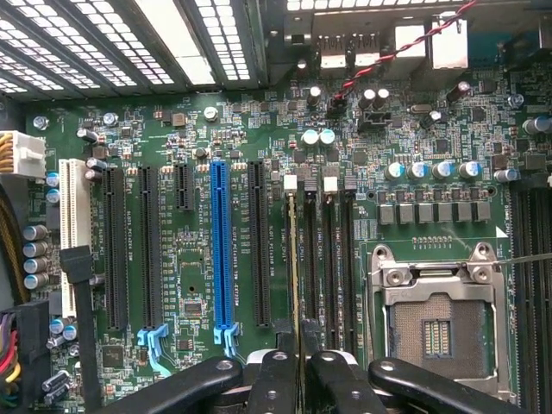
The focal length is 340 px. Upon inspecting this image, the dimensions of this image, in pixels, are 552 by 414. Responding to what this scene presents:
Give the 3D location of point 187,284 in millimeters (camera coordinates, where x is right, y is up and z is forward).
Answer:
(-50, -41, 192)

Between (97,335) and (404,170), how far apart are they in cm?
19.8

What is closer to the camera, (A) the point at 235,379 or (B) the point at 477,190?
(A) the point at 235,379

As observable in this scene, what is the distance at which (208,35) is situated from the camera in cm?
13.7

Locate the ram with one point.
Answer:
(295, 260)

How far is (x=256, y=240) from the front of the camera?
0.185m

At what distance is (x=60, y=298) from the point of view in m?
0.192

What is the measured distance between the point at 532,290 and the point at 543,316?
0.015 meters

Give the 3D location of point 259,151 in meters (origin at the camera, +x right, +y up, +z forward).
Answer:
(-0.009, 0.034, 0.192)

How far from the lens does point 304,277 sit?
0.188 m

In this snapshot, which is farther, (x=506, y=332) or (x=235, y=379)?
(x=506, y=332)

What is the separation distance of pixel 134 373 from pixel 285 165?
147mm

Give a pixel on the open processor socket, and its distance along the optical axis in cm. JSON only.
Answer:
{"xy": [435, 323], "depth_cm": 18.4}

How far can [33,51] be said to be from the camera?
0.466ft

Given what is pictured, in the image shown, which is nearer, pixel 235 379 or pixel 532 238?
pixel 235 379

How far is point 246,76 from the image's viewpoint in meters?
0.177

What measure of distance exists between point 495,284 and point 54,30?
9.35 inches

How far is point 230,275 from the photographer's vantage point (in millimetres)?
186

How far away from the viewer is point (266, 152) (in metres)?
0.192
